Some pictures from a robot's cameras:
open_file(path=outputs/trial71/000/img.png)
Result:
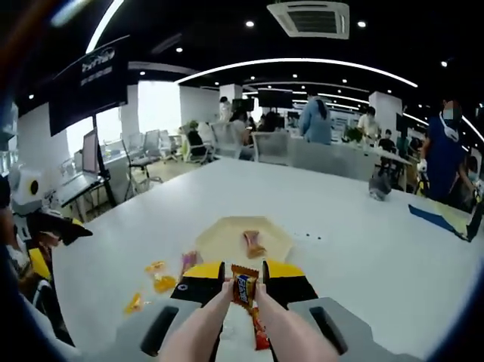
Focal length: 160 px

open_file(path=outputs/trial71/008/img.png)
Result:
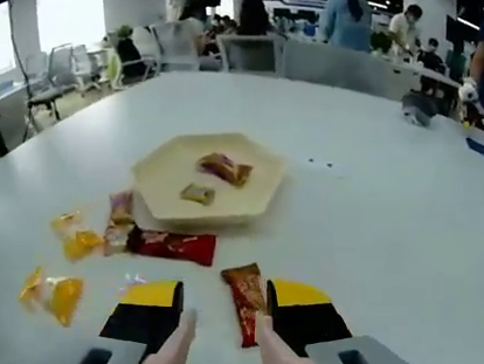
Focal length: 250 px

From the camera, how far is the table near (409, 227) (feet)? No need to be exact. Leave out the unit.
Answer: 1
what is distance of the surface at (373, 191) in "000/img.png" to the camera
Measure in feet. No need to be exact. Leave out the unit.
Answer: 2
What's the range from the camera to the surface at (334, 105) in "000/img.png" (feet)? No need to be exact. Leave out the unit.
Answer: 17
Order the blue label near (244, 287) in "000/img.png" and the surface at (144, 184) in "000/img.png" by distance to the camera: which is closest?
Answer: blue label near (244, 287) in "000/img.png"
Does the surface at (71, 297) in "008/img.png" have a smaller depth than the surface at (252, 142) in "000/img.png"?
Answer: yep
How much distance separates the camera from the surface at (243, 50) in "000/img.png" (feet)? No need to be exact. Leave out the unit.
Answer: 10
